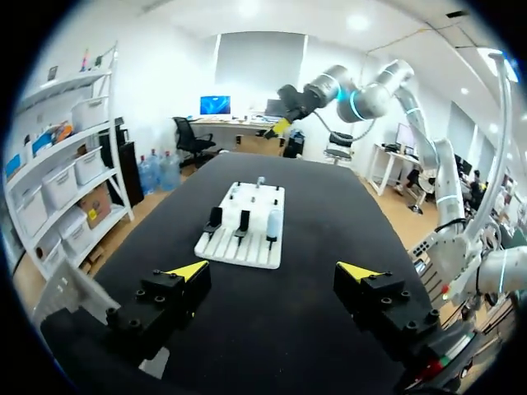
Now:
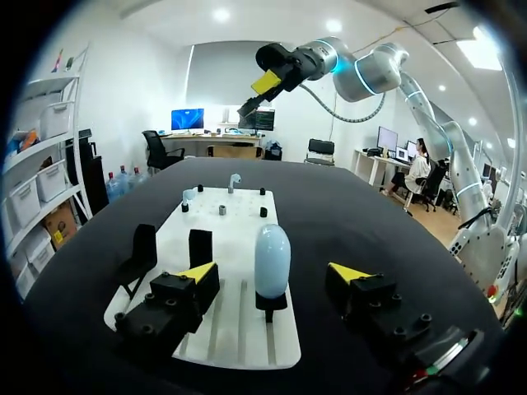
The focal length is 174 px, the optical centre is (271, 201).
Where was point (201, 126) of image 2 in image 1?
[228, 111]
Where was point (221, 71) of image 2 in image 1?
[248, 60]
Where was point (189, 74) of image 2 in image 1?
[217, 62]
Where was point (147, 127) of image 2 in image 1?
[177, 113]
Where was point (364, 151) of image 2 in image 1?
[382, 145]
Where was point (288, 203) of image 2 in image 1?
[292, 197]
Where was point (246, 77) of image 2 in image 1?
[272, 68]
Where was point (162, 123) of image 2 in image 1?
[191, 108]
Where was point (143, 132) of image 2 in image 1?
[173, 118]
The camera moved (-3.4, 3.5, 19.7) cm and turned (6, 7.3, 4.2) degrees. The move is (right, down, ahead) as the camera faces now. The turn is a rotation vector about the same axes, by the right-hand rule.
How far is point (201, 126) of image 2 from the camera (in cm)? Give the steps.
Match in image 1: (228, 111)
Lens distortion: too large to triangulate
Depth ≈ 240.1 cm
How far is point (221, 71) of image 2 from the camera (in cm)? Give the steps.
Match in image 1: (248, 60)
Lens distortion: too large to triangulate
Depth ≈ 218.1 cm
